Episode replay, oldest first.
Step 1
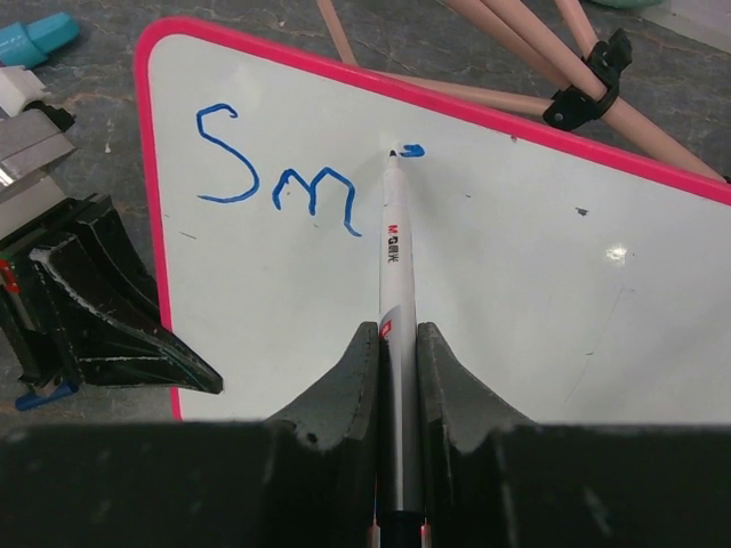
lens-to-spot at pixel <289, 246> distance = 23.2 cm.
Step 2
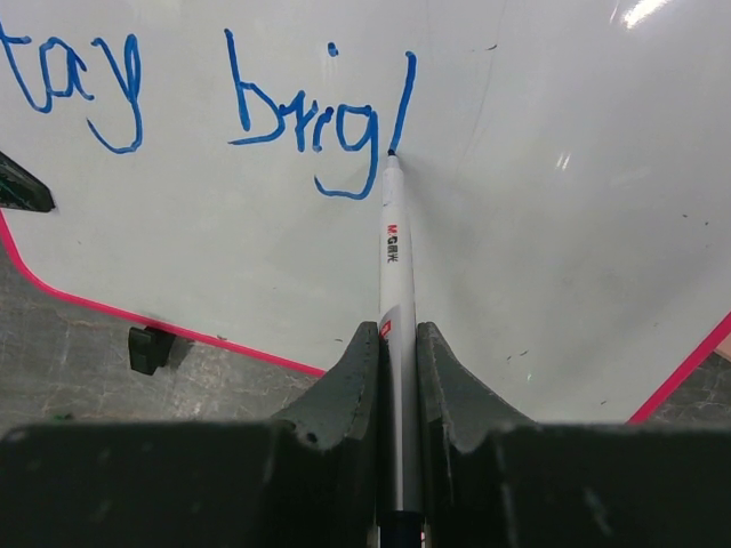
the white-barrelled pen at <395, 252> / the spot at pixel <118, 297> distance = 19.9 cm.
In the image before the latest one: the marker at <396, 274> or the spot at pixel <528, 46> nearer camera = The marker at <396, 274>.
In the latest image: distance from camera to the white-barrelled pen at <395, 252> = 15.1 cm.
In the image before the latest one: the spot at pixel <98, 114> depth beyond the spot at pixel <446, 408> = 36.3 cm.
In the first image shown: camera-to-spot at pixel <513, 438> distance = 3.3 cm.
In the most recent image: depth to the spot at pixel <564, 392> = 23.8 cm.
